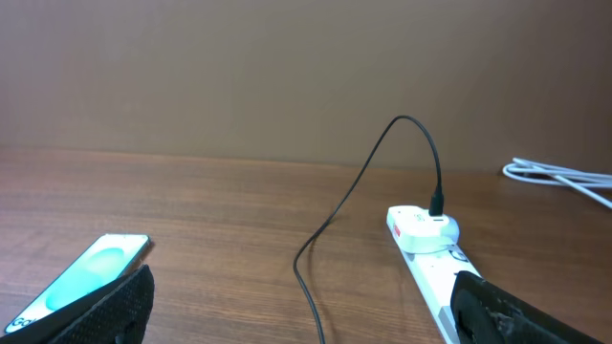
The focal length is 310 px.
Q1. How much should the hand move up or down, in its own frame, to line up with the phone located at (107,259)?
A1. down by 0.176 metres

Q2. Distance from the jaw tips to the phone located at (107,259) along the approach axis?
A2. 0.216 metres

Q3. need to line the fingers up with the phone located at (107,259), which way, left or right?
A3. left

